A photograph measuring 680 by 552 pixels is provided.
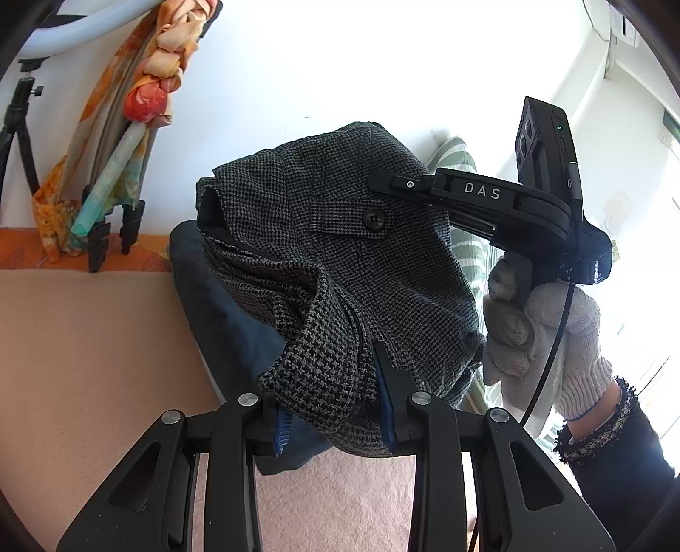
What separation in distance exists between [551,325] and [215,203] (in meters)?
0.23

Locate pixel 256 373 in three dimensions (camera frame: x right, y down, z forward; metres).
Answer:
(-0.059, 0.069, 0.180)

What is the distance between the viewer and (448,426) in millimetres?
62

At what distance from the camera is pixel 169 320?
0.769ft

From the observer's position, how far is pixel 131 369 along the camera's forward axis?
0.17m

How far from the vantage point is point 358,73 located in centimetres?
29.2

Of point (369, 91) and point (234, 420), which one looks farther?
point (369, 91)

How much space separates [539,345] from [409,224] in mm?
124

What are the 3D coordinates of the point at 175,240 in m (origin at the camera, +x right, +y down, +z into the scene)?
(-0.169, -0.043, 0.237)

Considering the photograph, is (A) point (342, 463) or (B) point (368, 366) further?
(A) point (342, 463)

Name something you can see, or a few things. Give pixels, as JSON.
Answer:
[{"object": "pants", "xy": [340, 263]}]

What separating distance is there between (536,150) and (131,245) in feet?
1.40

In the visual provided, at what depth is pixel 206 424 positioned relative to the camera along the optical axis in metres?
0.07

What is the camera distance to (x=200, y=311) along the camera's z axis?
202mm

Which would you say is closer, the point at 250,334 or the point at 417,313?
the point at 417,313

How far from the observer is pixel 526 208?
0.322 feet

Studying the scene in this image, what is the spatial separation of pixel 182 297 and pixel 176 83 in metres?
0.19

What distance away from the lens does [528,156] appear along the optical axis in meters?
0.14
